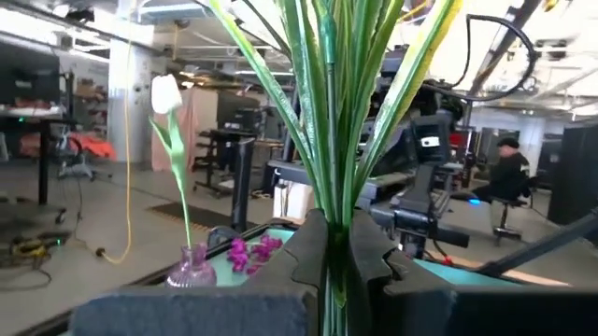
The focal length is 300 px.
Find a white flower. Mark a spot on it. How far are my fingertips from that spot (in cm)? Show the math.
Where the fingertips would meet: at (329, 223), depth ≈ 11.0 cm
White flower: at (166, 101), depth ≈ 36.4 cm
Forward = object depth - fingertip depth = 36.4 - 11.0 = 25.4 cm
Right of the fingertips ≈ -17.3 cm
Down from the fingertips ≈ -10.3 cm
Total distance = √(forward² + right² + down²) = √(25.4² + (-17.3)² + (-10.3)²) = 32.4 cm
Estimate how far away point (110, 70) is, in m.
5.054
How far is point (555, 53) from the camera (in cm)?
389.0
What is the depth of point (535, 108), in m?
4.056
